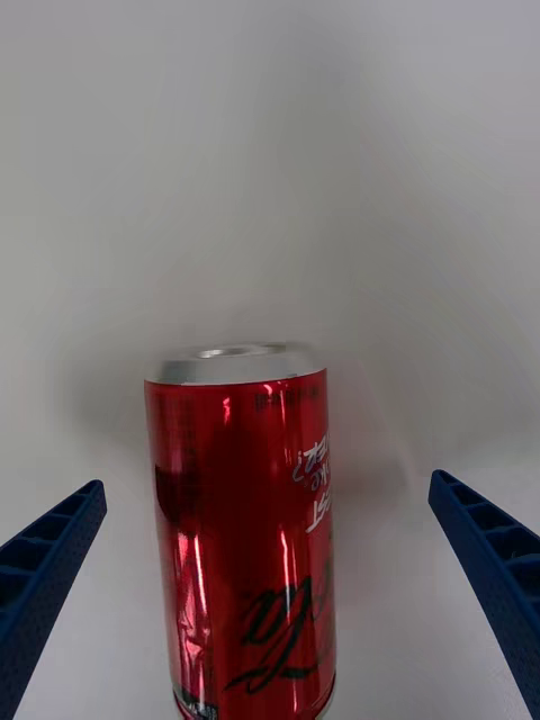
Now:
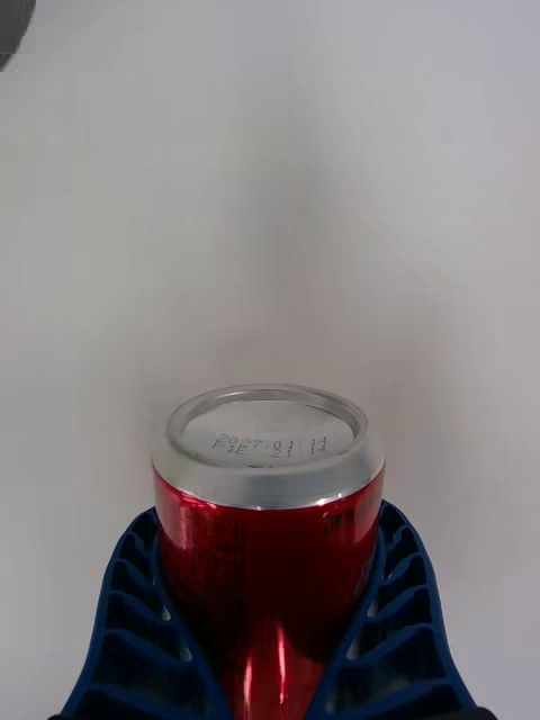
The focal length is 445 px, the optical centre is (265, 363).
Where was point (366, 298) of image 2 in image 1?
[294, 145]
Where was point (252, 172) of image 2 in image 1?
[109, 37]
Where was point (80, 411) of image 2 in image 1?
[28, 388]
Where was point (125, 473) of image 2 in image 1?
[94, 439]
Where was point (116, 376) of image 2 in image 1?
[49, 339]
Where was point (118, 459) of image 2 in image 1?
[83, 427]
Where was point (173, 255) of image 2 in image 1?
[59, 179]
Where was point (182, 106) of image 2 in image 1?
out of view
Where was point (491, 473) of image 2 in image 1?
[515, 315]
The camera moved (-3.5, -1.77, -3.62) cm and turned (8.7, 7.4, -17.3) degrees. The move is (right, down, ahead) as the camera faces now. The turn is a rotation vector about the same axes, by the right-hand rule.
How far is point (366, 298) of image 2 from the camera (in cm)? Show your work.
Same point in image 1: (294, 145)
Lens distortion: small
Corrected for the turn = (294, 145) rotated by (-8.7, -7.4, 17.3) degrees = (287, 233)
Parallax in x = 287 - 366 = -79 px
Pixels from centre = 287 - 265 = 22 px
Depth = (focal length * move right - pixels from centre * move ahead) / parallax = (445 * (-3.5) - 22 * (-3.62)) / (-79) = (-1557.5 - (-79.64)) / (-79) = -1477.86 / (-79) = 18.7 cm
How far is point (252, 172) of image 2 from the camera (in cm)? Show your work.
Same point in image 1: (109, 37)
Lens distortion: too large to triangulate
Estimated depth ≈ 19.6 cm
